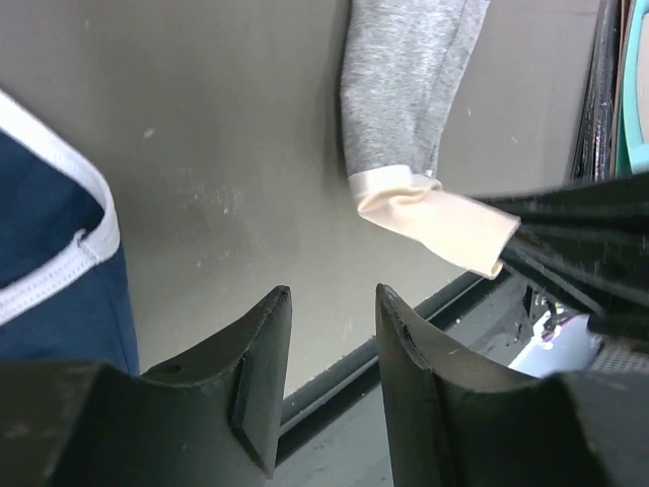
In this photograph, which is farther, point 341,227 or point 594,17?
point 594,17

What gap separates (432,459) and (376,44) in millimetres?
156

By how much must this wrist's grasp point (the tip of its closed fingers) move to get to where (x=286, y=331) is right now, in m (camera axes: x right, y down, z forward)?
(-0.015, 0.009, -0.021)

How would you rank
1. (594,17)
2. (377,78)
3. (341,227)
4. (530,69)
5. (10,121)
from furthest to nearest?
(594,17) → (530,69) → (341,227) → (377,78) → (10,121)

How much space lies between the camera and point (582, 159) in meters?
0.410

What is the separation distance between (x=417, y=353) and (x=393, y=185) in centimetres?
9.7

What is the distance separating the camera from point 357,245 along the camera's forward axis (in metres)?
0.216

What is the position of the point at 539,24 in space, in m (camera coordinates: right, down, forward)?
(0.156, -0.163, 0.290)

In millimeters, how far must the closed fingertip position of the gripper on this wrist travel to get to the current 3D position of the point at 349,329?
88

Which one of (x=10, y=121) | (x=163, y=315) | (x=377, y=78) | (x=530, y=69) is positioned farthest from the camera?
(x=530, y=69)

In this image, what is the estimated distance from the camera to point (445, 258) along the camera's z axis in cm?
16.6

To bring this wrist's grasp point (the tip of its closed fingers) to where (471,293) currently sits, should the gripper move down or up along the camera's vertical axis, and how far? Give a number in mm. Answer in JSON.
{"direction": "down", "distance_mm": 24}

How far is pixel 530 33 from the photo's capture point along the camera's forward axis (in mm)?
286

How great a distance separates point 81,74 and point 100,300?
0.226 ft

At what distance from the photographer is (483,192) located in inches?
11.76

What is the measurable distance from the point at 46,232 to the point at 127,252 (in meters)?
0.026

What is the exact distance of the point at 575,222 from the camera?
0.461ft

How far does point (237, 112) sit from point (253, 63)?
0.019 m

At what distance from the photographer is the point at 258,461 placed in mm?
82

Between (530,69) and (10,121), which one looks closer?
(10,121)

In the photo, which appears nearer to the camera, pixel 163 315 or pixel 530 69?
pixel 163 315

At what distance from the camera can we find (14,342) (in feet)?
0.376

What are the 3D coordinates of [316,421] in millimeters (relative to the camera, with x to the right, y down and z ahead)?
(-8, 108, 241)

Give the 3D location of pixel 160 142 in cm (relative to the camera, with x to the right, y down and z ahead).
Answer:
(-5.7, -3.4, 13.3)

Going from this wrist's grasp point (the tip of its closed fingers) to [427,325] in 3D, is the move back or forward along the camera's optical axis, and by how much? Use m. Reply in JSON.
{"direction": "back", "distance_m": 0.045}

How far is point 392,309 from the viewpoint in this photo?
4.54 inches

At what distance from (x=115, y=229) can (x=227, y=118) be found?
0.186 ft
